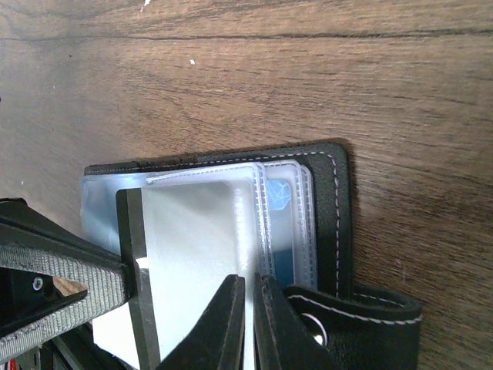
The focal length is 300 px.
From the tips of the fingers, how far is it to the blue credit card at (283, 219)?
approx. 2.8 cm
